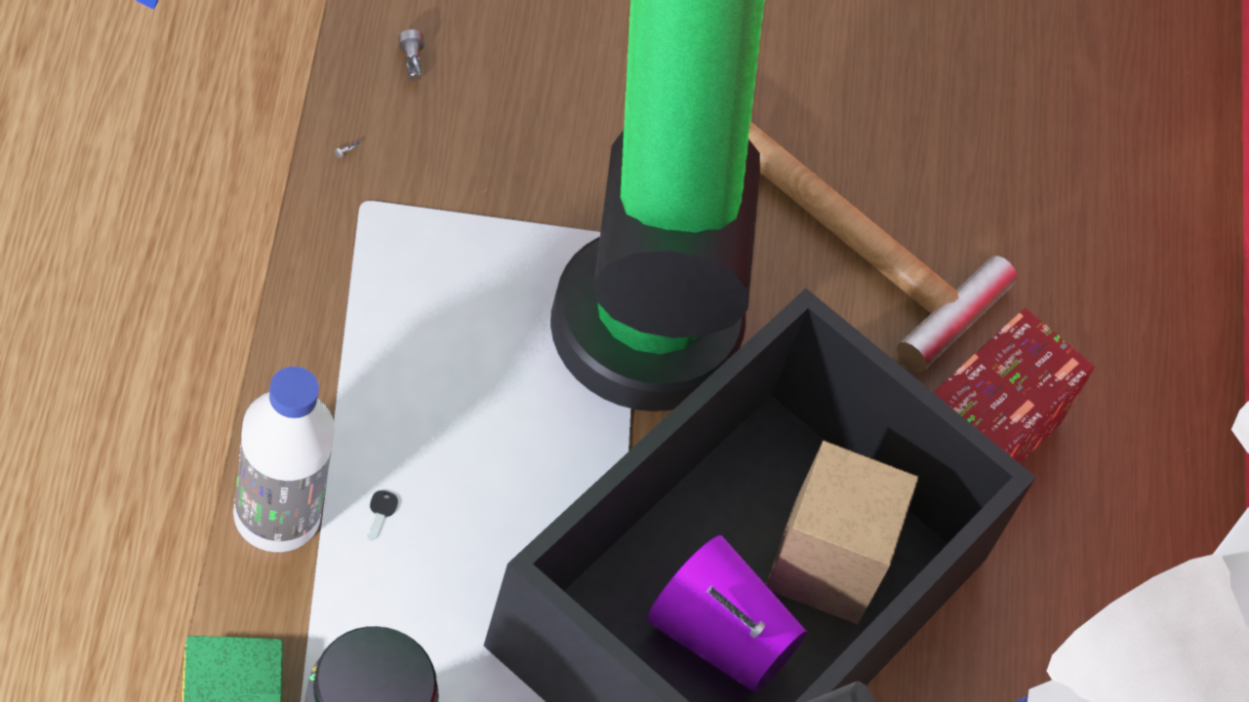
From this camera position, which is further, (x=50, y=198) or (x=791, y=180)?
(x=50, y=198)

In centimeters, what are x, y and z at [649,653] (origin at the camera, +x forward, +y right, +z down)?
(186.6, 1.6, 20.1)

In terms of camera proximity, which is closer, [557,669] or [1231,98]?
[557,669]

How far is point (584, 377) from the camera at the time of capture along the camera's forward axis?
1956 mm

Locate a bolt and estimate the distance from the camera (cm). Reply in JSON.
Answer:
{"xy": [412, 50], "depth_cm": 208.1}

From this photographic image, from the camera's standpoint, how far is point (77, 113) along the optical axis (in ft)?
9.802

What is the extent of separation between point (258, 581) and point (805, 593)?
36.5 cm

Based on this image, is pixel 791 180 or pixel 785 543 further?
pixel 791 180

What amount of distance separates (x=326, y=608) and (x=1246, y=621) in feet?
2.437

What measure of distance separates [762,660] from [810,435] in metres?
0.219

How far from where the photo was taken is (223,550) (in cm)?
185.9

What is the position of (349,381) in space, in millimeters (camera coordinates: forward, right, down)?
(1939, -189, 21)

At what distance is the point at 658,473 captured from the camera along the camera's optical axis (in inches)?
73.46

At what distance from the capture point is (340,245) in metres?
1.999

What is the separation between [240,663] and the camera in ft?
5.830

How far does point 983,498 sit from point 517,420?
1.061ft

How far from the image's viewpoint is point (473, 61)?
2.103 meters

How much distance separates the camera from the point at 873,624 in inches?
69.79

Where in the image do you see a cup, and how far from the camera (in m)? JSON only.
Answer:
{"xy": [718, 625], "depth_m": 1.817}
